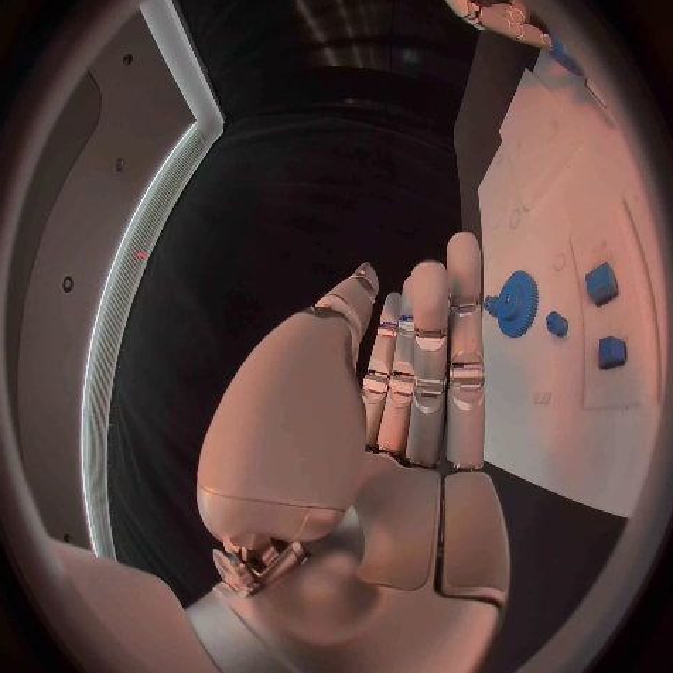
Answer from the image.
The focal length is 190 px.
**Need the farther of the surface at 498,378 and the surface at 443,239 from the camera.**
the surface at 443,239

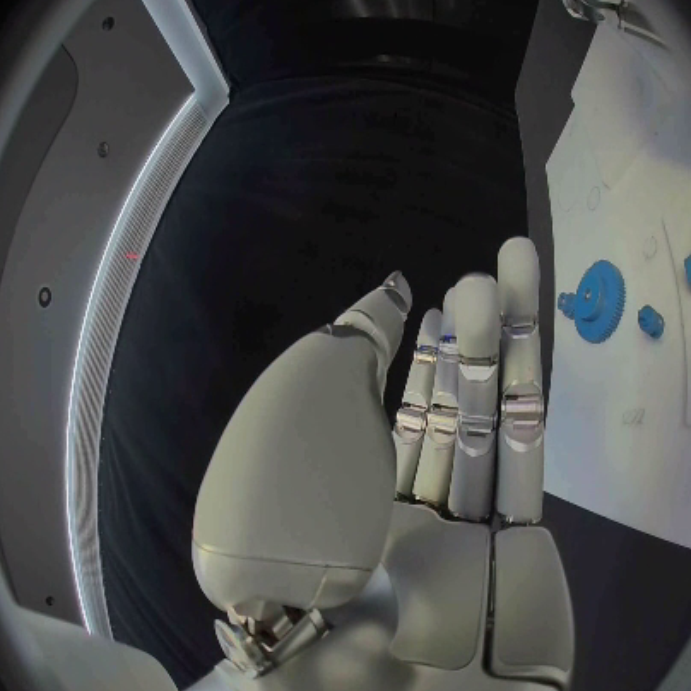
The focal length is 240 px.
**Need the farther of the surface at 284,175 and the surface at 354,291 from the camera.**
the surface at 284,175

